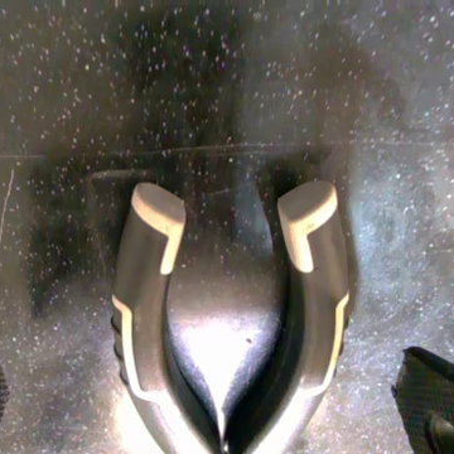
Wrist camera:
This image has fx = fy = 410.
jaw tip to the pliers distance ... 2.8cm
